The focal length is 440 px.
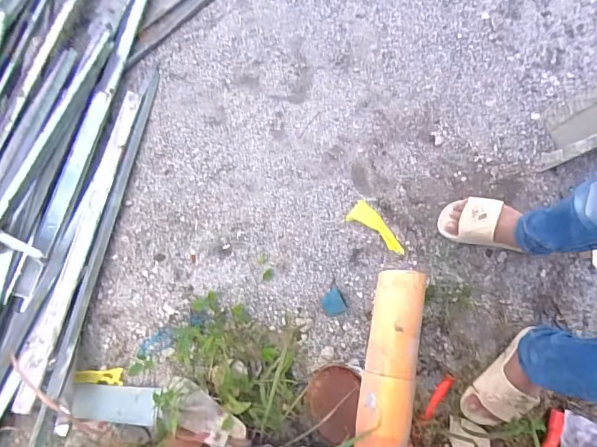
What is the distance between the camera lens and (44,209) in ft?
3.308

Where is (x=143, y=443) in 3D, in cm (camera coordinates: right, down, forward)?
(-33.5, 47.6, 94.2)

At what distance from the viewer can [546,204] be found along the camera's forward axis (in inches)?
43.88

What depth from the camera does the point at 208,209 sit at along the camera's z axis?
3.614ft

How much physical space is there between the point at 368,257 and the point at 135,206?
0.598 meters

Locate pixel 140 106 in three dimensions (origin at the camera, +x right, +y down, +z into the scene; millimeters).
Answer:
(-406, -300, 1117)

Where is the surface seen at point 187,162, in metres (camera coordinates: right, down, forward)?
(-0.287, -0.157, 1.123)

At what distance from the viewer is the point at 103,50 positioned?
109.9 cm

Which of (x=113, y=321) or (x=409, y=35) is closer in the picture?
(x=113, y=321)

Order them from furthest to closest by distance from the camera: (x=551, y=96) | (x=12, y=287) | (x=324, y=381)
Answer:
(x=551, y=96)
(x=12, y=287)
(x=324, y=381)

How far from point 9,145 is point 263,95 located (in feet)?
2.054

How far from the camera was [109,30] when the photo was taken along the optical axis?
1106 mm

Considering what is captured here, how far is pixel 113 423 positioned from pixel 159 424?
0.114m

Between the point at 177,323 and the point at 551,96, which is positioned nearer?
the point at 177,323

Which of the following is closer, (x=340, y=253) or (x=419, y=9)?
(x=340, y=253)

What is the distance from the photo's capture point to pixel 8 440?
0.993 m

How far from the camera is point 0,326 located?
0.980 m

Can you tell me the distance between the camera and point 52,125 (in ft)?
3.423

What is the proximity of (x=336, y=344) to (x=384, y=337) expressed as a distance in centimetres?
35.0

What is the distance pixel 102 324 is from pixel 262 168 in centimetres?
54.1

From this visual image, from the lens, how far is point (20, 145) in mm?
1038

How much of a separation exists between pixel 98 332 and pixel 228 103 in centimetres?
65.6

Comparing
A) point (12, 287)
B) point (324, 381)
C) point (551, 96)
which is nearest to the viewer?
point (324, 381)
